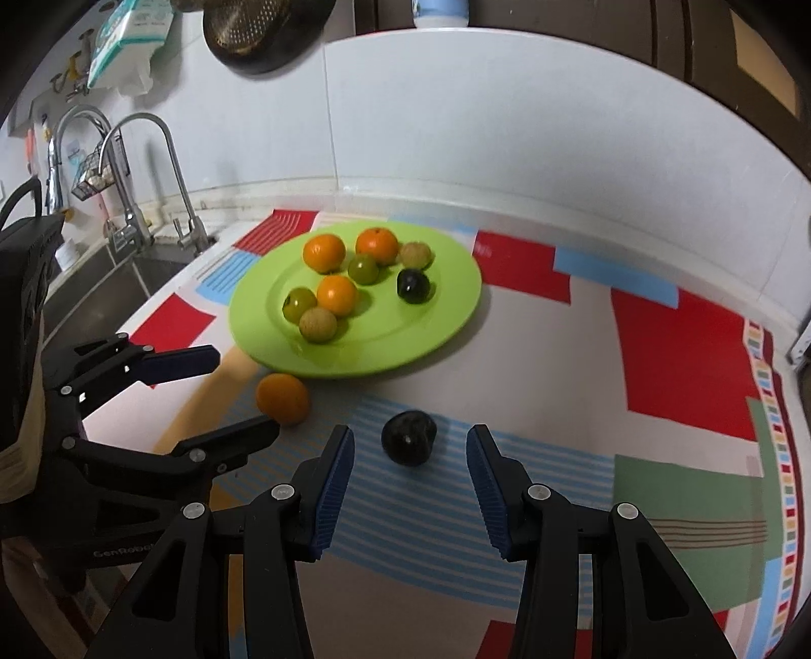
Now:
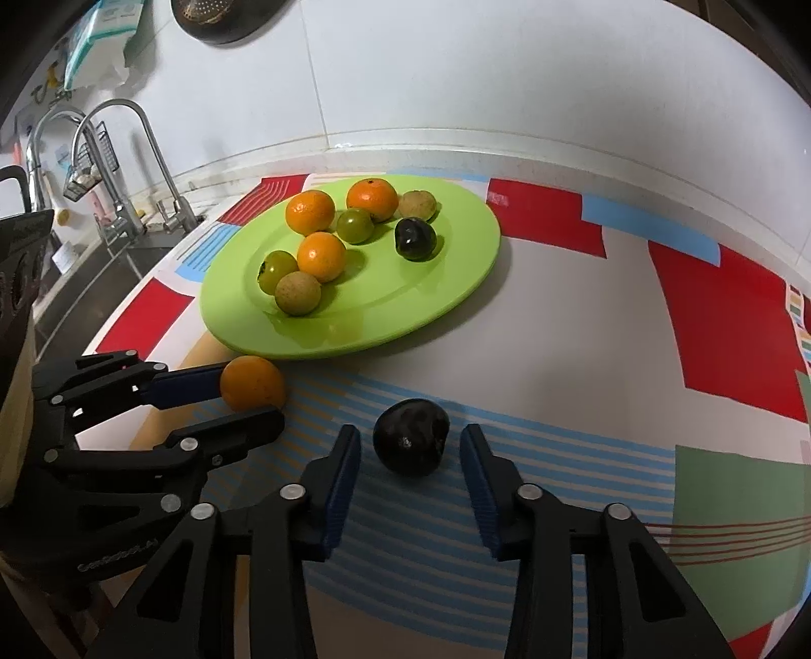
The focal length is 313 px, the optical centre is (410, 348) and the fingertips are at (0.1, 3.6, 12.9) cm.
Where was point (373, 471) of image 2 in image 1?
[377, 464]
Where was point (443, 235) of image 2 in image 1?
[435, 282]
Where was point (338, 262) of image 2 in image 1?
[352, 301]
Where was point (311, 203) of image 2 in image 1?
[327, 245]
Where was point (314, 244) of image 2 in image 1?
[332, 285]
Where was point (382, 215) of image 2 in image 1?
[386, 261]
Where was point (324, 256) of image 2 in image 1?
[340, 296]
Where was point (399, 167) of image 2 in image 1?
[399, 214]
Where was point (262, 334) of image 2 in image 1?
[285, 355]
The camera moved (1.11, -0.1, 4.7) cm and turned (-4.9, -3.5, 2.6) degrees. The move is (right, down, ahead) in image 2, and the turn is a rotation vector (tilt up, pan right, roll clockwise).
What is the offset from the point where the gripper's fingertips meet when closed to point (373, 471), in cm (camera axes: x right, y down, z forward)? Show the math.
Match in image 1: (377, 464)
Lens distortion: small
Without the rotation = (377, 464) rotated by (4.9, 3.5, -2.6) degrees = (401, 435)
Parallax in y = 435 − 471 = -36 px
Pixels from centre = 435 − 348 = 87 px
Depth = (focal length × move down − pixels from centre × move ahead) / parallax = (313 × (-0.1) − 87 × 4.7) / (-36) = (-31.3 − 408.9) / (-36) = -440.2 / (-36) = 12.2 cm
Right of the camera ≈ -1.5 cm
Down from the camera ≈ 5.1 cm
From the fingertips = (right, down, depth) − fingertips = (-1.5, 5.1, 12.2) − (0.1, 3.6, 12.9) = (-1.6, 1.5, -0.7) cm
Between the fingers? maybe
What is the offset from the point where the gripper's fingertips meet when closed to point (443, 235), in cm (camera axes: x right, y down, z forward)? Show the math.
Match in image 1: (435, 282)
Lens distortion: too large to triangulate
Depth by eye ≈ 20.3 cm
Right of the camera ≈ 2.3 cm
Down from the camera ≈ -7.7 cm
From the fingertips = (right, down, depth) − fingertips = (2.3, -7.7, 20.3) − (0.1, 3.6, 12.9) = (2.2, -11.3, 7.4) cm
Between the fingers? no
